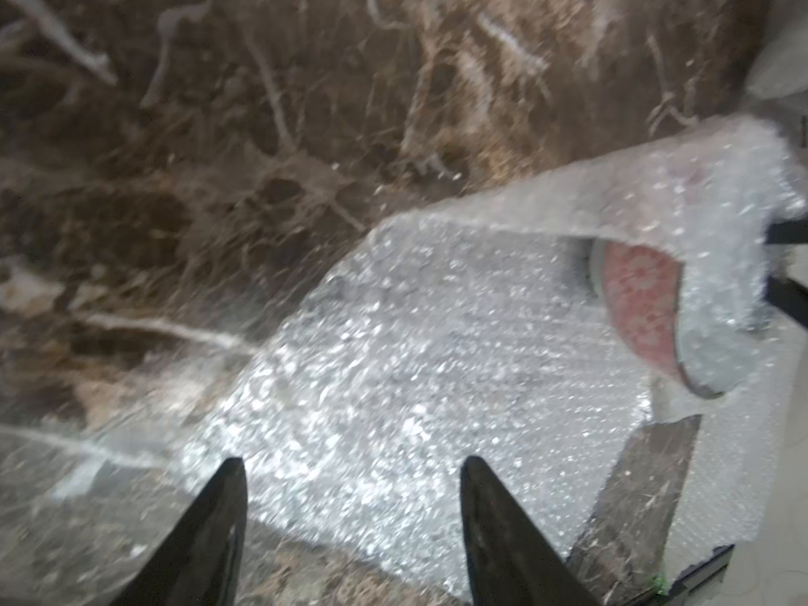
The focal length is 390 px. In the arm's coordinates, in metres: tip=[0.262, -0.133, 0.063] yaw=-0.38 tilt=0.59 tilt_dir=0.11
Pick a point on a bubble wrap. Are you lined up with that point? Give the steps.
Bubble wrap: at (450, 351)
Where the gripper would land: (275, 383)
Offset right in the picture ≈ 0.085 m
Offset up in the picture ≈ -0.008 m, ignoring height (the point only appears above the landing spot because of the viewpoint)
Picture right, in the arm's axes = (cos(yaw), sin(yaw)) = (cos(-0.38), sin(-0.38)) = (0.929, -0.371)
Picture up, in the arm's axes = (-sin(yaw), cos(yaw)) = (0.371, 0.929)
Move = offset right * picture right + offset up * picture up = 0.085 * (0.929, -0.371) + (-0.008) * (0.371, 0.929) = (0.076, -0.039) m
New position = tip + move = (0.262, -0.133) + (0.076, -0.039) = (0.338, -0.172) m
Distance to move = sqrt(0.076^2 + (-0.039)^2) = 0.085 m
Lined up (within 0.02 m)? 0.085 >= 0.02, so no
